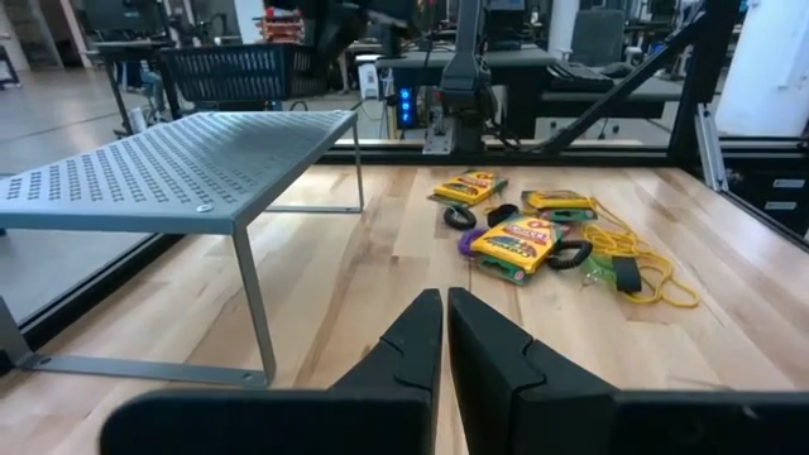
Prompt: The black basket at (248, 71) on the left side of the tool?
[A] No
[B] Yes
Response: B

Prompt: How far does the hand need to go straight ahead to be even with the black basket at (248, 71)?
[A] 16 cm
[B] 32 cm
[C] 140 cm
[D] 67 cm
Response: B

Prompt: wrist cam: the black basket at (248, 71) above or below the jaws' center line, how far
[A] up by 7 cm
[B] down by 7 cm
Response: A

